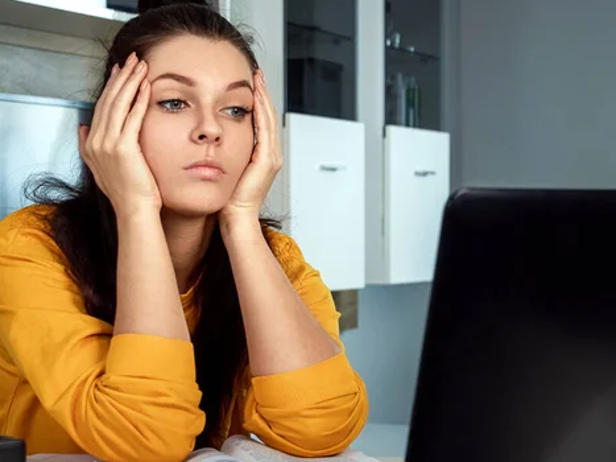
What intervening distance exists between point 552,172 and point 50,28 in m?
2.34

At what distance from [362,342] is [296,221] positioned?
1.16 metres

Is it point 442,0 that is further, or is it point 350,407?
point 442,0

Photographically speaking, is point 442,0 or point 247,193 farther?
point 442,0

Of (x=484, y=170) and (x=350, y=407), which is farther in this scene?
(x=484, y=170)

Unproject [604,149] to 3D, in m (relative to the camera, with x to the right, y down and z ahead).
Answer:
(1.16, -0.32, 4.01)

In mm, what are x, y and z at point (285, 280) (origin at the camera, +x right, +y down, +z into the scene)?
(-28, 62, 1288)

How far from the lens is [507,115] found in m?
4.18

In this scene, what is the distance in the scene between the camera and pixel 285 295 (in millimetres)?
1264

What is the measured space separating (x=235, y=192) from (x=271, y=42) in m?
1.53

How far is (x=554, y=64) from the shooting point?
4.10 m

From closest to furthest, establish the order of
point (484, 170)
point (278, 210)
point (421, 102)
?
point (278, 210) → point (421, 102) → point (484, 170)

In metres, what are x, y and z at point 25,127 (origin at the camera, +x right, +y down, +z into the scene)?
(-0.57, -0.21, 2.09)

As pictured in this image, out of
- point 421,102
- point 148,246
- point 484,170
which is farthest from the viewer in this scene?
point 484,170

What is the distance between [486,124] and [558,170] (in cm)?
35

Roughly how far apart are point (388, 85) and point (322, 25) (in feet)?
1.32

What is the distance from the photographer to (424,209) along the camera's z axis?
3529 mm

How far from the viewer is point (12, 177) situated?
2084 mm

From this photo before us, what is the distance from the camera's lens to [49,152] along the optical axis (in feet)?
7.04

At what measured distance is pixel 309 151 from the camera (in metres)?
2.93

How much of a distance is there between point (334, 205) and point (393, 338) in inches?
46.7

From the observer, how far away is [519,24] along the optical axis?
163 inches

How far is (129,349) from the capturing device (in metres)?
1.10
